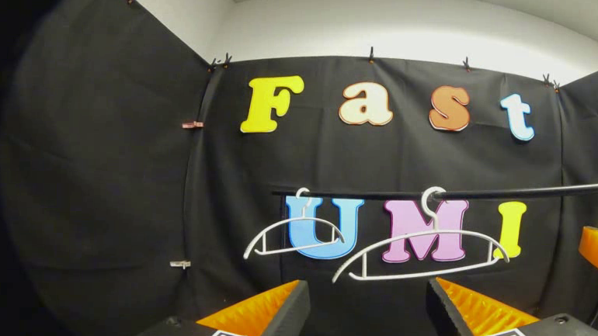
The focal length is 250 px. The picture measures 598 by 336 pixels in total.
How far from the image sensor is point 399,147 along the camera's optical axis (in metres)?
0.974

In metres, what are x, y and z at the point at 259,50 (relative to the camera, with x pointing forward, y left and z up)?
(1.416, 0.297, 0.836)

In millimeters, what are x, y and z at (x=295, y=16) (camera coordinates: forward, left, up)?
(1420, 105, 1164)

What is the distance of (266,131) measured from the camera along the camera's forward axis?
3.632ft

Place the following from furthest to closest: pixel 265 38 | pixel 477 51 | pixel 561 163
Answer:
1. pixel 265 38
2. pixel 477 51
3. pixel 561 163

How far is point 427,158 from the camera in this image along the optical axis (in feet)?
2.992

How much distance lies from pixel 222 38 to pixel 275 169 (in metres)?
1.274

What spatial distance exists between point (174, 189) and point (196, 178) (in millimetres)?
127

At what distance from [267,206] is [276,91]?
60.5 centimetres

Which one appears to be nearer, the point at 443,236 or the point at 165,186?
the point at 443,236

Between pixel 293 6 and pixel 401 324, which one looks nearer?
pixel 401 324

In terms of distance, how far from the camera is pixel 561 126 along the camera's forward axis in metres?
0.697

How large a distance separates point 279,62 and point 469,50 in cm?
113.6

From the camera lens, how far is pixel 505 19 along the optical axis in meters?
1.059

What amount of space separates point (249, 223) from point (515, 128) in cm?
129.5

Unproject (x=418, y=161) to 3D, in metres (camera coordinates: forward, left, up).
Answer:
(0.926, -0.485, 0.031)

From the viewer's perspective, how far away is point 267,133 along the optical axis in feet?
3.627

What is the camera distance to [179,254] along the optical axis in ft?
3.349

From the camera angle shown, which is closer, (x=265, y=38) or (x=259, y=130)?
(x=259, y=130)

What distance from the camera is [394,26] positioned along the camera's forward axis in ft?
4.075

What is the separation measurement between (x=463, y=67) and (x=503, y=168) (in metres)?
0.612

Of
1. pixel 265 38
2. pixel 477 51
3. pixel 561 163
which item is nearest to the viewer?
pixel 561 163

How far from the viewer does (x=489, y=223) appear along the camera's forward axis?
30.82 inches
